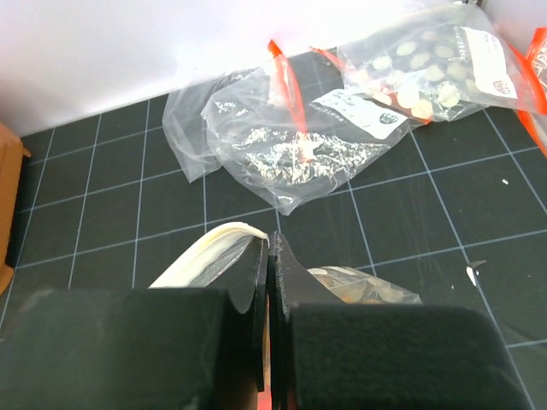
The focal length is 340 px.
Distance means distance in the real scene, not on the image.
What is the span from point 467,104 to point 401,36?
0.177 meters

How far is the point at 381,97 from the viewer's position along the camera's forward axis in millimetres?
487

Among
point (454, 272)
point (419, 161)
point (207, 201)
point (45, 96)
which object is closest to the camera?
point (454, 272)

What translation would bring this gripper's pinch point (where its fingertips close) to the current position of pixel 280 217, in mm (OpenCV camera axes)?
(11, 0, 307)

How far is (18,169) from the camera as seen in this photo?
0.583 m

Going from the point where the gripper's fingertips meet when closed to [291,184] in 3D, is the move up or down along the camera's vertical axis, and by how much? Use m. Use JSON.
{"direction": "up", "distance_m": 0.045}

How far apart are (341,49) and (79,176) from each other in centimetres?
50.2

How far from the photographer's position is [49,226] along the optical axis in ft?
1.778

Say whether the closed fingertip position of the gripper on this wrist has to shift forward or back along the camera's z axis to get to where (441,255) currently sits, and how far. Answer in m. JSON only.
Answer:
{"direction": "forward", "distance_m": 0.236}

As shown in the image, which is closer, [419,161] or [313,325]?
[313,325]

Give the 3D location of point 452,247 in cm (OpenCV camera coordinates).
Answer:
(20.7, 5.0, 38.7)

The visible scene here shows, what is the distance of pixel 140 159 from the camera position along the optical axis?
22.34 inches

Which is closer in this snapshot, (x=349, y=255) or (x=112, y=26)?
(x=349, y=255)

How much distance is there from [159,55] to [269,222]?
0.378 m

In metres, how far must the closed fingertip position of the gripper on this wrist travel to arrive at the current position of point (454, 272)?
0.309

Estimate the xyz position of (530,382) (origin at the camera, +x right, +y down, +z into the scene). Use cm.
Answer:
(24.1, 16.8, 31.4)

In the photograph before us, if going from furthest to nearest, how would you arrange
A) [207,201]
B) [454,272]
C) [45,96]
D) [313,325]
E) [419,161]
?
1. [45,96]
2. [207,201]
3. [419,161]
4. [454,272]
5. [313,325]

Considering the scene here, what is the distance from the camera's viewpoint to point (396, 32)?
21.38 inches

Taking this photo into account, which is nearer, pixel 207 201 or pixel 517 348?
pixel 517 348

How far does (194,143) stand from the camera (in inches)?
21.24

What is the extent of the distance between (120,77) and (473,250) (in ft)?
2.094

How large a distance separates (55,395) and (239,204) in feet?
1.485

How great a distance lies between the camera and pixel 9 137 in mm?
585

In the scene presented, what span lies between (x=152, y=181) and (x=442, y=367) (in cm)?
55.3

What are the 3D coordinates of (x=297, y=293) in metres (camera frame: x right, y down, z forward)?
(0.006, 0.022, 0.083)

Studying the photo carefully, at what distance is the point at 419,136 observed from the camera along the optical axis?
46.7 cm

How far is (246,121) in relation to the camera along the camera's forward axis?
1.657ft
